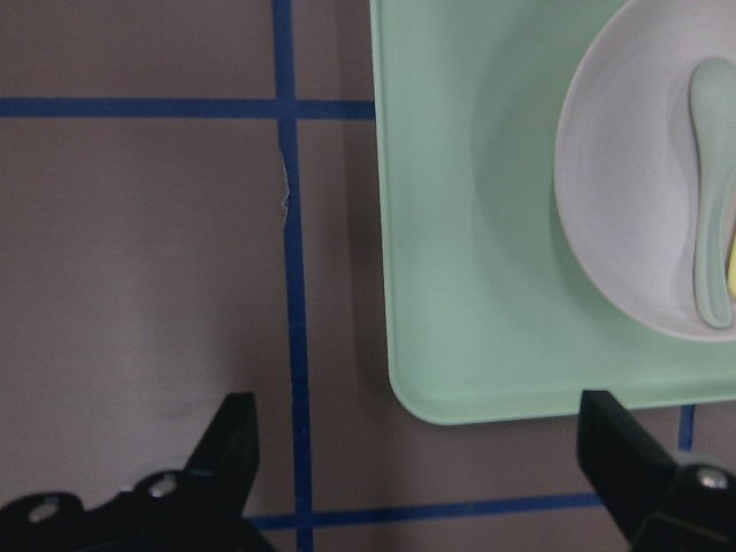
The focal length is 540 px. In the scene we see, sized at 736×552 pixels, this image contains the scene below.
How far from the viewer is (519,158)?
0.956 feet

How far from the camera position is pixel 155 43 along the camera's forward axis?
26.8 centimetres

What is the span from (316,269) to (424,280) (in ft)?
0.196

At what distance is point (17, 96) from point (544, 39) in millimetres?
269

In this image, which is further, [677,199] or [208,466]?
[677,199]

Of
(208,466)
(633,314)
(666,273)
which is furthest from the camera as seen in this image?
(666,273)

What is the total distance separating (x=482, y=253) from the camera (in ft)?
0.976

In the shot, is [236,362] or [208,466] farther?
[236,362]

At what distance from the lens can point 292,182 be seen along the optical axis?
11.18 inches

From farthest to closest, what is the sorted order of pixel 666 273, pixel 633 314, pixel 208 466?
pixel 666 273 → pixel 633 314 → pixel 208 466

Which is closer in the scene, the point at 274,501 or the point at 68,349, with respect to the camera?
the point at 68,349

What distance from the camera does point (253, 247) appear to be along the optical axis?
0.287 m

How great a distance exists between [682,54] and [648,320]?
0.467ft

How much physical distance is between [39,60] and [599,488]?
11.88 inches

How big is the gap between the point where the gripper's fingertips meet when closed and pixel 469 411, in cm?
15.6

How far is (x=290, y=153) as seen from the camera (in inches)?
11.08

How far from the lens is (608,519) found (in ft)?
1.104

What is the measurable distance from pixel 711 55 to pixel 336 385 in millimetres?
270

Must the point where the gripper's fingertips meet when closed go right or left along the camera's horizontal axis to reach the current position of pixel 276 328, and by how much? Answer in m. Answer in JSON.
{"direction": "left", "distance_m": 0.067}

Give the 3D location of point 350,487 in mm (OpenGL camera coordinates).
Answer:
(-16, -125, -315)

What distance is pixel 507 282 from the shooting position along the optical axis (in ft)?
0.990

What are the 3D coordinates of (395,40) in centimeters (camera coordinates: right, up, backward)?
(0.9, 12.0, -27.6)

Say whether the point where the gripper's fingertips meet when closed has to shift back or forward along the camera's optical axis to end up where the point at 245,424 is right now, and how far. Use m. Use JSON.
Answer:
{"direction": "back", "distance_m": 0.027}

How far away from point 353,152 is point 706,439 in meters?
0.279

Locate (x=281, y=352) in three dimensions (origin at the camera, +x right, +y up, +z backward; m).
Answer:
(-0.053, -0.043, -0.298)

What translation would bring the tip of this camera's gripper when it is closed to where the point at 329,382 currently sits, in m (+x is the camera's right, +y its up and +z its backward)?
(-0.038, -0.022, -0.144)

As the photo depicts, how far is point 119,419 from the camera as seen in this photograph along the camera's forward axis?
0.294 m
